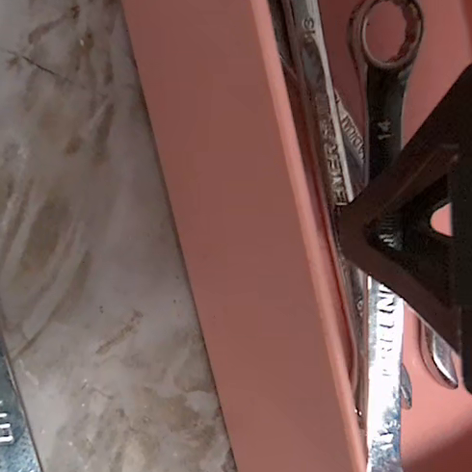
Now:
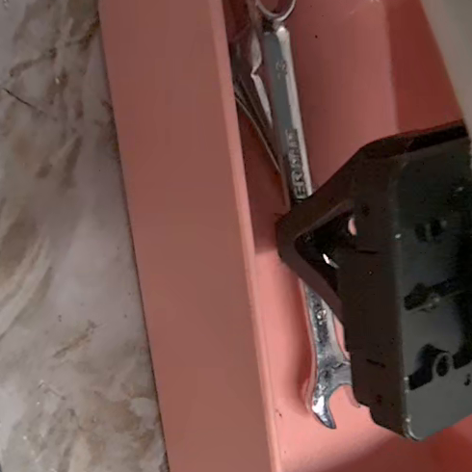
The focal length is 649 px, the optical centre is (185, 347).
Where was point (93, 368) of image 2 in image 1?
[142, 362]
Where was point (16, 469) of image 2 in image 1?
out of view
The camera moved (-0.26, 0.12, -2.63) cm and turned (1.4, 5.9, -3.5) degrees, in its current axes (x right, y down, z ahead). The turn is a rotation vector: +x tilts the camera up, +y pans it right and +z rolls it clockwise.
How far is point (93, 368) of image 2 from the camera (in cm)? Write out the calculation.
In image 1: (142, 362)
Lens distortion: small
Without the rotation = (142, 362) rotated by (-1.4, -5.9, 3.5) degrees = (73, 373)
Shift in x = 73 - 93 = -20 px
Pixels from centre = 73 - 185 = -112 px
Depth = (focal length × move right - pixels from centre × move ahead) / shift = (649 × (-0.26) - (-112) × (-2.63)) / (-20) = (-168.74 - 294.56) / (-20) = -463.3 / (-20) = 23.2 cm
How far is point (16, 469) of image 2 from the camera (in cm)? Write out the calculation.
In image 1: out of view, so can't triangulate
Depth by eye ≈ 22.1 cm
